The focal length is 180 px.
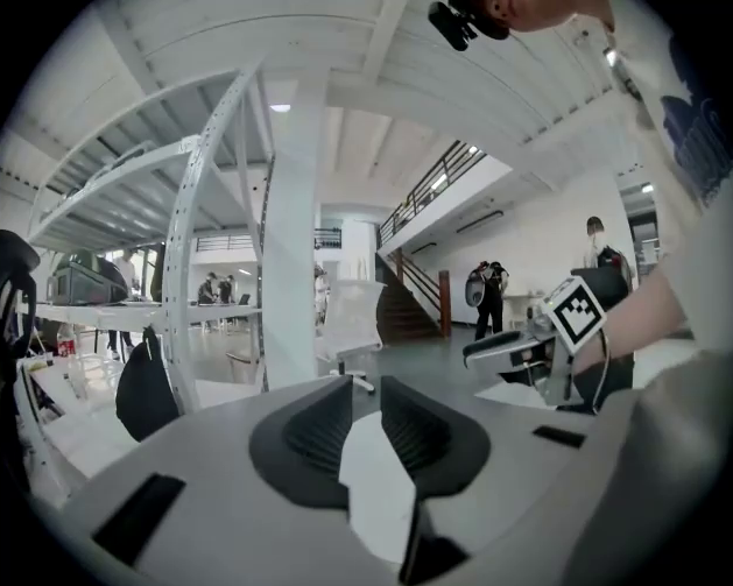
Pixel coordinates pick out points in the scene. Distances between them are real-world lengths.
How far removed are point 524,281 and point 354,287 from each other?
3248 mm

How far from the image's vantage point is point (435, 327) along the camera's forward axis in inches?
142.46

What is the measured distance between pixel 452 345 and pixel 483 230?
103.34 inches

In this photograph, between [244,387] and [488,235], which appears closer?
[244,387]

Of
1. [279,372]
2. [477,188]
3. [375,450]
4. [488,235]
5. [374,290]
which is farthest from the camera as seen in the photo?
[488,235]

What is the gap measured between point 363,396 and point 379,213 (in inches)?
220.75

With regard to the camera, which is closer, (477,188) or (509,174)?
(509,174)

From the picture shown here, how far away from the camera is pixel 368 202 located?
16.539 feet

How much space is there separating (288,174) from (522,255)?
12.225 feet

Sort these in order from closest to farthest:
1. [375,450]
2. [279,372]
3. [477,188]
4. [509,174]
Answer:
1. [375,450]
2. [279,372]
3. [509,174]
4. [477,188]

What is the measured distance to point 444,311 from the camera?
11.024 ft

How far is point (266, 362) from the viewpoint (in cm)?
67.6

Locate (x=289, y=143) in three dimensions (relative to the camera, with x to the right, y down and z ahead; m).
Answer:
(-0.405, -0.784, 0.711)

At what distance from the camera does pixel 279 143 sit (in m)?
0.70

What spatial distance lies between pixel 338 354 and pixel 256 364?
0.51m

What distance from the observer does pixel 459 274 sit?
407.1cm

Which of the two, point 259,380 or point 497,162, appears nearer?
point 259,380

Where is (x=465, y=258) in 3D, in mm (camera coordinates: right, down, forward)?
(2394, -848, 3864)

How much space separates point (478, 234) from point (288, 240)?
4121 mm

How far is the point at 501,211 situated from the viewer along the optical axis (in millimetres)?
2756

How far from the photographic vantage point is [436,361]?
2088 millimetres

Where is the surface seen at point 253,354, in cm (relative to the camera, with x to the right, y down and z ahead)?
(-57.2, 31.3, 77.2)

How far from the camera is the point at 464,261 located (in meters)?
3.90
